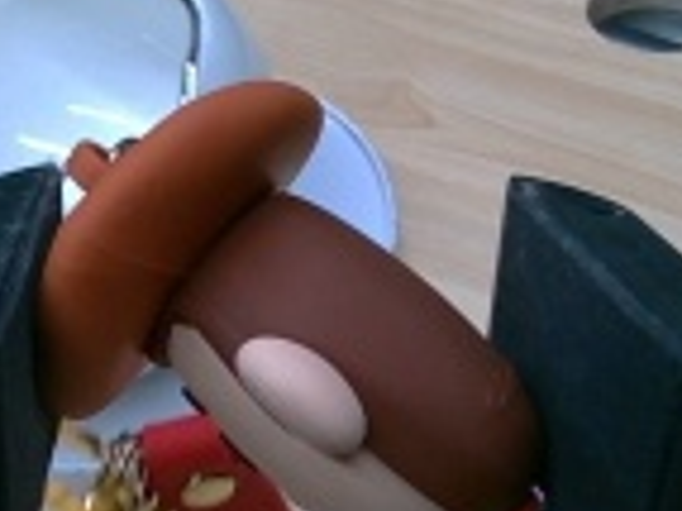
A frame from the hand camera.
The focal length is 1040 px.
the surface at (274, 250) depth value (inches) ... 3.8
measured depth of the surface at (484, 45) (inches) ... 15.3
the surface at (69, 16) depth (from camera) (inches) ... 11.7
